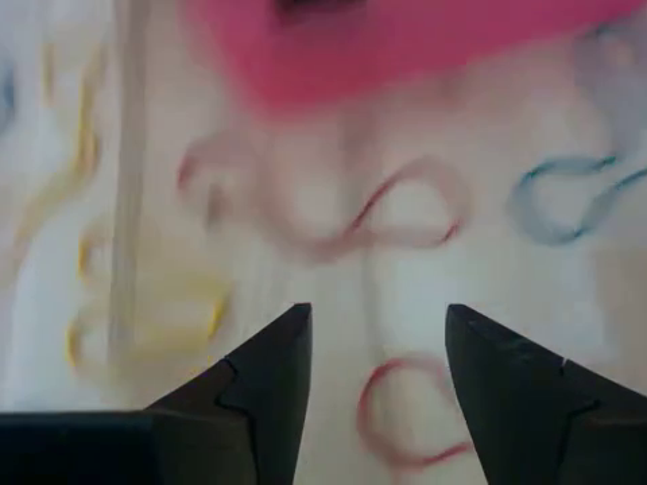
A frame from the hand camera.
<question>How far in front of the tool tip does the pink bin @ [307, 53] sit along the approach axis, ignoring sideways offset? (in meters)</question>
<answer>Looks like 0.14 meters.</answer>
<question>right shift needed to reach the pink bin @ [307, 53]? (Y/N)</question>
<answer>N</answer>
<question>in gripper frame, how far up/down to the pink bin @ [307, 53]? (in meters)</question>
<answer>You'd move 0.07 meters up.</answer>
